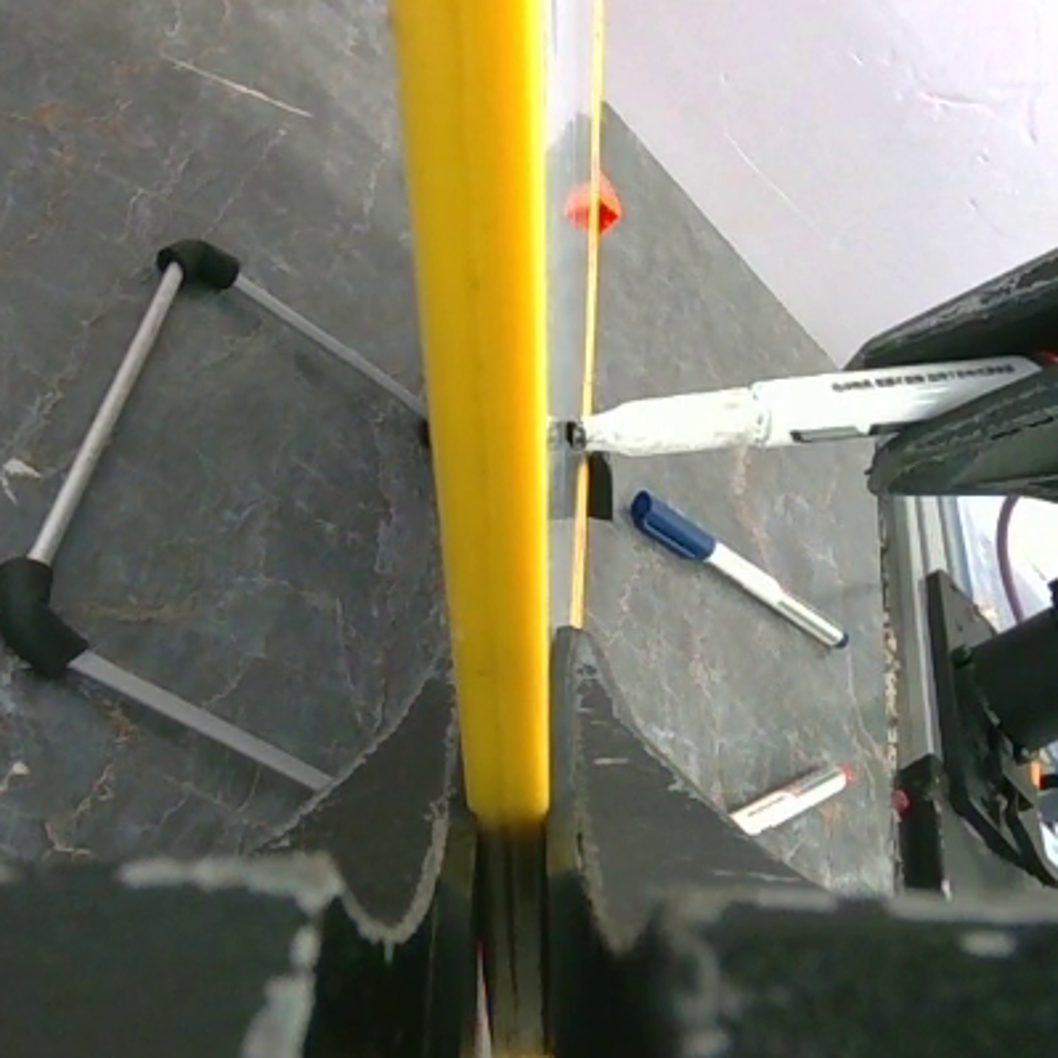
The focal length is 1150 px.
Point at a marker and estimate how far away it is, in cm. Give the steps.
Position in the image: (743, 414)
Opposite edges: (579, 435), (996, 389)
Span in the image = √((996 − 579)² + (435 − 389)²) = 420 px
True span ≈ 6.5 cm
Distance = focal length × true span ÷ span in the image = 1150 × 6.5 ÷ 420 = 17.8 cm
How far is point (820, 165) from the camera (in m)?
0.781
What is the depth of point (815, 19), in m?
0.734
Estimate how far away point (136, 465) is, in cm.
28.3
